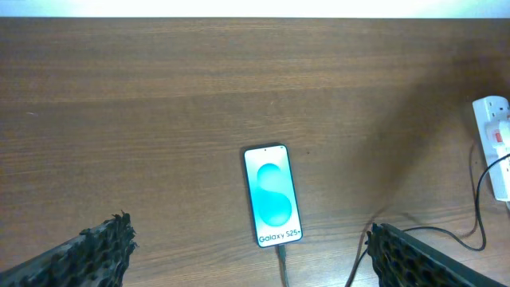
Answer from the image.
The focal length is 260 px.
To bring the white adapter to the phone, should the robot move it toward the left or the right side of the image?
left
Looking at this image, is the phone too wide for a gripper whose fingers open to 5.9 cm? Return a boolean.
True
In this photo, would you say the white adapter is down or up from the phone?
up
